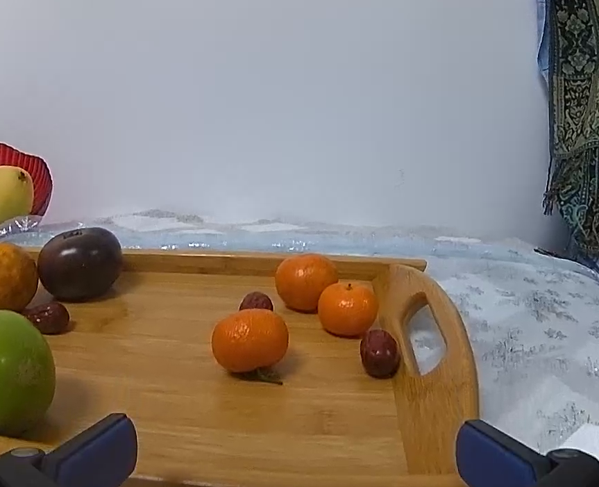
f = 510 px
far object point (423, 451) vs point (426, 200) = Point (426, 200)
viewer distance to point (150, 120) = 29 inches
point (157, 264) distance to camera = 16 inches
